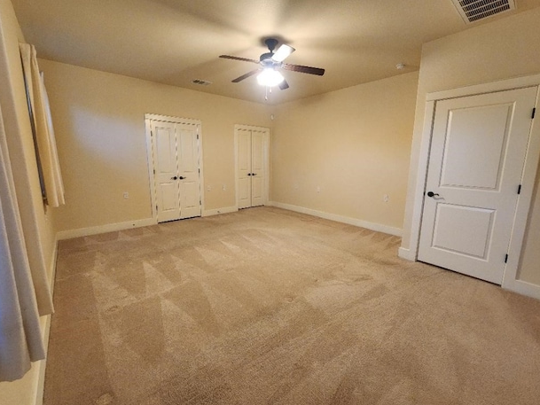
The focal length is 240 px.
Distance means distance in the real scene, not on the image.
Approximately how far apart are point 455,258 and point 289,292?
2.10 m

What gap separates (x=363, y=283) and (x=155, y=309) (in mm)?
2121

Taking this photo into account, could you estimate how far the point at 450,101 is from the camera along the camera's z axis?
2758 mm

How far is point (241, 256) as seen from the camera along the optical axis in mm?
3340

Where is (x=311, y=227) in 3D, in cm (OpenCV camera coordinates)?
(83, 49, 479)

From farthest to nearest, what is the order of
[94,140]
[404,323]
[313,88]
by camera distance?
[313,88]
[94,140]
[404,323]

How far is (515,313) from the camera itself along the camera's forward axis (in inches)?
85.6

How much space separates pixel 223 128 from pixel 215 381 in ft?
16.7

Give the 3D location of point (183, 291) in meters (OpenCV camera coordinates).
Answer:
(-0.89, 0.91, 2.49)

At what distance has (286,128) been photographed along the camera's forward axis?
620 cm

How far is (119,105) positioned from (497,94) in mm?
5343

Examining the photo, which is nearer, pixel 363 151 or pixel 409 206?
pixel 409 206

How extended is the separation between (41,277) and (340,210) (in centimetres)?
488

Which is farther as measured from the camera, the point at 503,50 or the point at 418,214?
the point at 418,214

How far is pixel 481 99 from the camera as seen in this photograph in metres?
2.56

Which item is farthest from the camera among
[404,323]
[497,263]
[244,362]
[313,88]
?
[313,88]

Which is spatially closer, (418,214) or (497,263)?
(497,263)

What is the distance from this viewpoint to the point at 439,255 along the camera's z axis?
3.04 m

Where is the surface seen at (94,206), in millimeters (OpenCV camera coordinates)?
(-3034, 73, 4187)

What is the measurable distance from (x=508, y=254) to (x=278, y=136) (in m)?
5.09

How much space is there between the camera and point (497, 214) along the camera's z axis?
2.58 meters

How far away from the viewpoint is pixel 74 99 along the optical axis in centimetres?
381

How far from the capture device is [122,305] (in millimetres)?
2249
